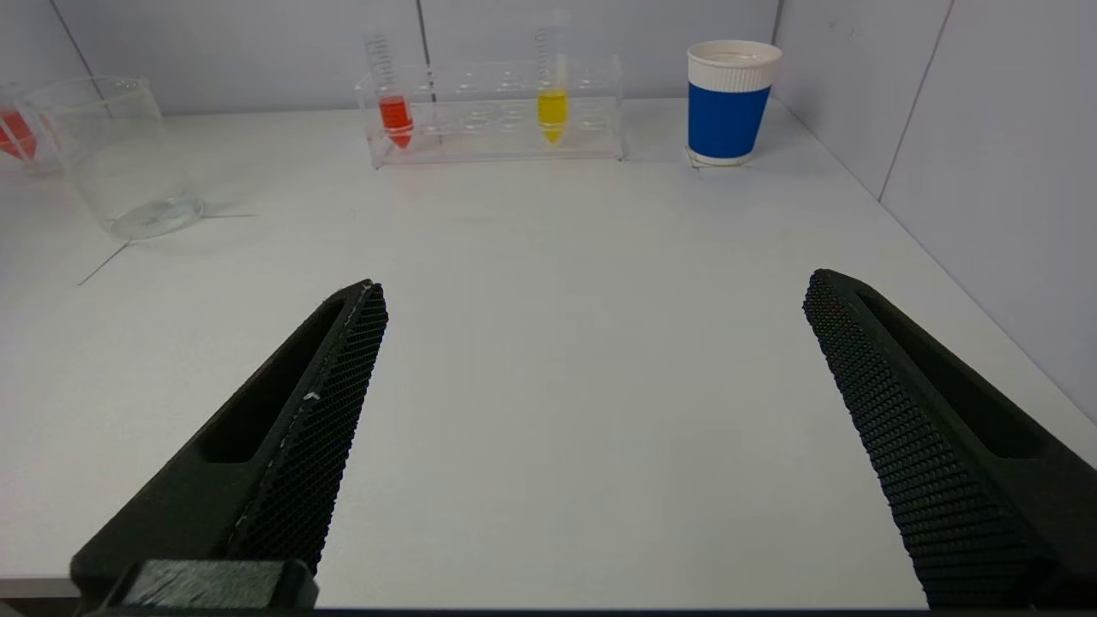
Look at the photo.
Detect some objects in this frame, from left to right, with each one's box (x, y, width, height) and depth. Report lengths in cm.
1. clear plastic cup: [21, 76, 183, 165], 39.2 cm
2. clear test tube rack: [356, 56, 269, 112], 63.3 cm
3. tube with red liquid: [367, 33, 47, 116], 51.0 cm
4. tube with yellow liquid: [535, 12, 33, 133], 50.0 cm
5. blue white paper cup: [687, 40, 95, 125], 44.9 cm

